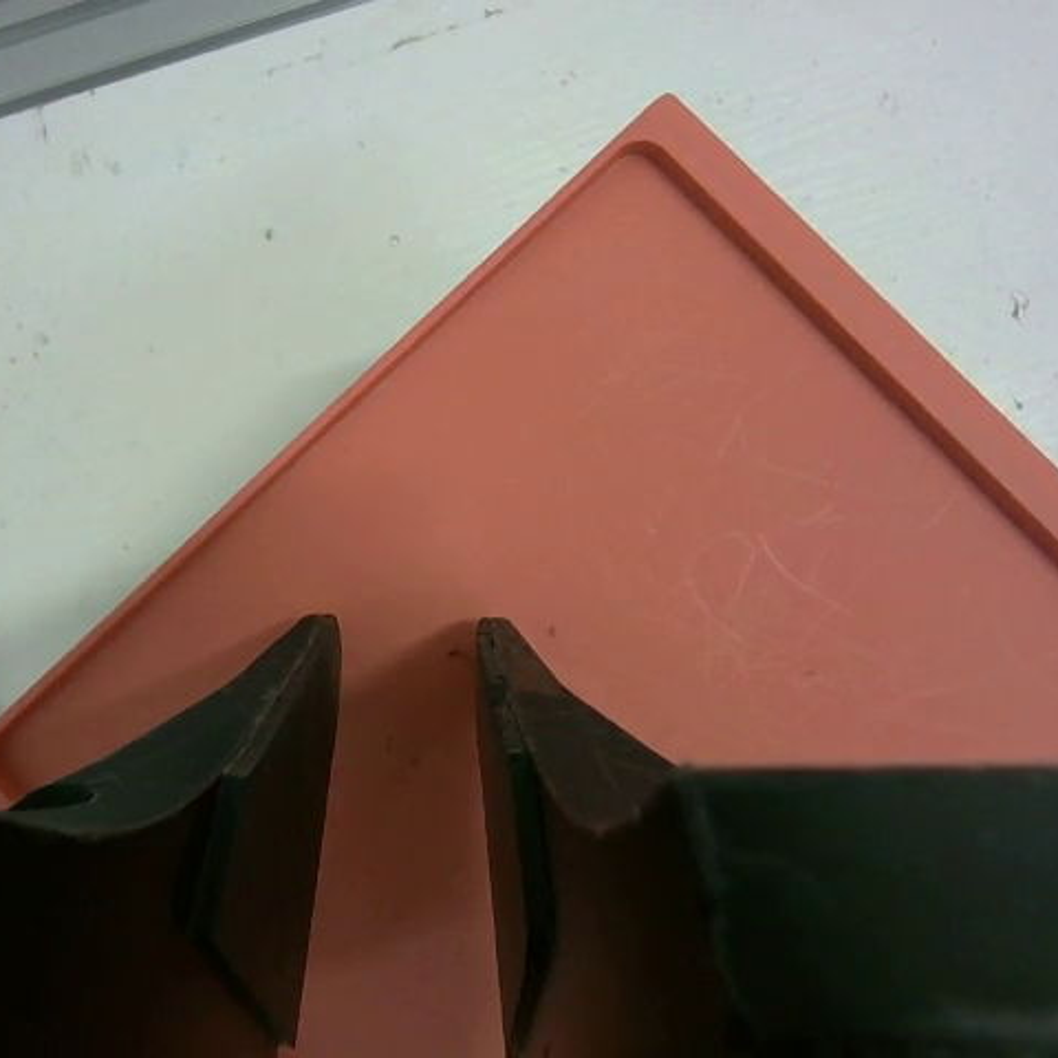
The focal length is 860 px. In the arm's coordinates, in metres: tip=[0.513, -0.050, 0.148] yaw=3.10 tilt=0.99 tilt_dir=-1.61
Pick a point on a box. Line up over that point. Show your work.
Box: pixel (366, 486)
Spot straight below the gripper: (404, 635)
Offset right in the picture ≈ -0.006 m
Offset up in the picture ≈ 0.026 m
Picture right, in the arm's axes = (cos(yaw), sin(yaw)) = (cos(3.10), sin(3.10)) = (-0.999, 0.042)
Picture up, in the arm's axes = (-sin(yaw), cos(yaw)) = (-0.042, -0.999)
Move = offset right × picture right + offset up × picture up = -0.006 × (-0.999, 0.042) + 0.026 × (-0.042, -0.999) = (0.005, -0.026) m
Target = tip + move = (0.513, -0.050) + (0.005, -0.026) = (0.518, -0.076) m
Length of the move = √(0.005² + (-0.026)²) = 0.026 m
Lined up already (within 0.02 m)? 0.026 ≥ 0.02, so no
